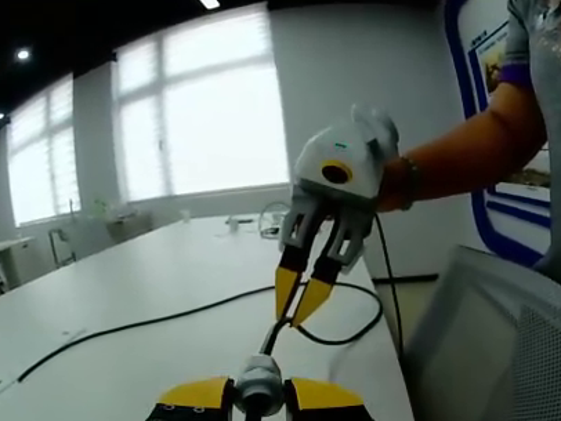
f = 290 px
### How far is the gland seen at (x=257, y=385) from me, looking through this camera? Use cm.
10.2 centimeters

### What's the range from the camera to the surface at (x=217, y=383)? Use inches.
3.7 inches

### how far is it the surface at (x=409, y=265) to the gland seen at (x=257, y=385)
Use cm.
266.2 centimeters

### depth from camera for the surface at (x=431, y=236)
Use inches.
93.5 inches

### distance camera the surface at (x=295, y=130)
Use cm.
252.1 centimeters

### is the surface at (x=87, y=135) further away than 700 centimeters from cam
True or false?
false

